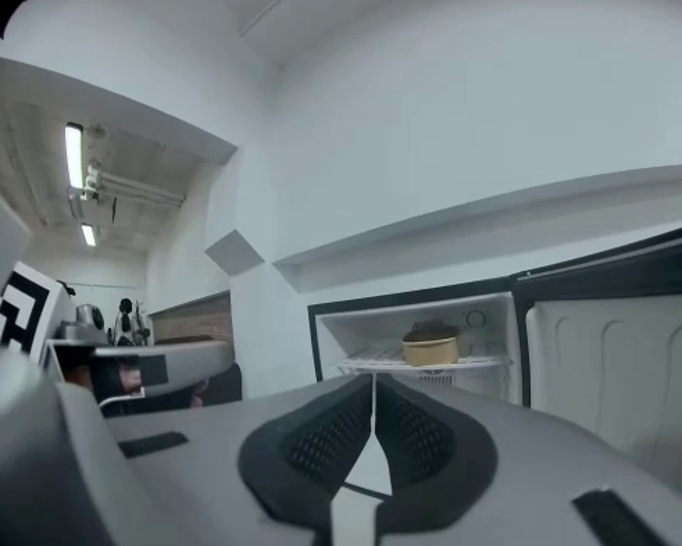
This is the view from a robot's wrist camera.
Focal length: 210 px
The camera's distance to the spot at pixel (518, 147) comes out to 424 millimetres.
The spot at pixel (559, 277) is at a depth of 130 millimetres.
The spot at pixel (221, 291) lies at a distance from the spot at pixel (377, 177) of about 1245 millimetres.
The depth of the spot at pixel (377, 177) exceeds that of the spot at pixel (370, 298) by 323 millimetres.
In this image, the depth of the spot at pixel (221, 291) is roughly 1376 millimetres.
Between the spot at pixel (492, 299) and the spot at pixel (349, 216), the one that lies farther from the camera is the spot at pixel (349, 216).
